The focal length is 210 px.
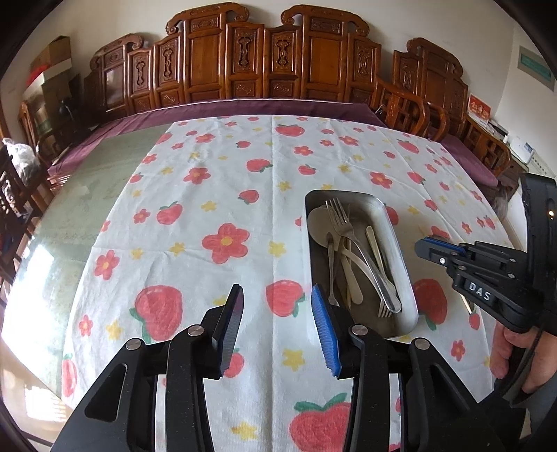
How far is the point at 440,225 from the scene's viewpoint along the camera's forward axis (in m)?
0.346

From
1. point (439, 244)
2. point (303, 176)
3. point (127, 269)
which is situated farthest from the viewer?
point (303, 176)

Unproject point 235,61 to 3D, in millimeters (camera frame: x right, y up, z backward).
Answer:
(-246, 1016, -910)

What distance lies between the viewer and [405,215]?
0.357 metres

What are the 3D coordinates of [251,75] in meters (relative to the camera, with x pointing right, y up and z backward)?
(-0.154, 0.931, -0.977)

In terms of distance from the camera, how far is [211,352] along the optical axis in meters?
0.071

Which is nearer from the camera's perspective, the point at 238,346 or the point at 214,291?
the point at 238,346

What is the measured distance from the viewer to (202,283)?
26.4 cm

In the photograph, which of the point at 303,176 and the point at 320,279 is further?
the point at 303,176

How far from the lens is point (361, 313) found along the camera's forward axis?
9.67 inches

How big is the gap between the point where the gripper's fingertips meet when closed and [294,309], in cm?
13.2

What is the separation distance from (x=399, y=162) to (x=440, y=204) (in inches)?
6.20

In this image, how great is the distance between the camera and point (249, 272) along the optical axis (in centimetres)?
27.8

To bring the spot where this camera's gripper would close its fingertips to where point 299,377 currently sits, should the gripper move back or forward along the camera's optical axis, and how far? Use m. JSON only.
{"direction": "forward", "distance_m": 0.069}

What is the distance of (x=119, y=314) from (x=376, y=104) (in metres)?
1.445

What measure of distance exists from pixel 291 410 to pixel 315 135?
58.4cm

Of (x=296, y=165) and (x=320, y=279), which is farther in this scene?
(x=296, y=165)

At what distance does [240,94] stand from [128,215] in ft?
3.554

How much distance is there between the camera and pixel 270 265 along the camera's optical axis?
0.938ft

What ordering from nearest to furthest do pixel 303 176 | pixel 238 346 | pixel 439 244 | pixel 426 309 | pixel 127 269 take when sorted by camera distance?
1. pixel 439 244
2. pixel 238 346
3. pixel 426 309
4. pixel 127 269
5. pixel 303 176

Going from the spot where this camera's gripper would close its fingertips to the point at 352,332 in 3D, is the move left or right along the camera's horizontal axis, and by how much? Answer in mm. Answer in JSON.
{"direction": "right", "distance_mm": 30}

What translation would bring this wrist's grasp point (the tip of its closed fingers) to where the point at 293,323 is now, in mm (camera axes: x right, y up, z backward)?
(18, -68, -108)

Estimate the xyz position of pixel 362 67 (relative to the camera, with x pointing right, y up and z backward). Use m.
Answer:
(0.506, 1.013, -0.912)

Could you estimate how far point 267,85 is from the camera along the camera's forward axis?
1.016 meters

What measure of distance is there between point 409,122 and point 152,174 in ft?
3.332

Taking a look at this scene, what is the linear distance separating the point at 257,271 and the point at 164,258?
141 mm

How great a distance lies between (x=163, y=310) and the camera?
0.237 m
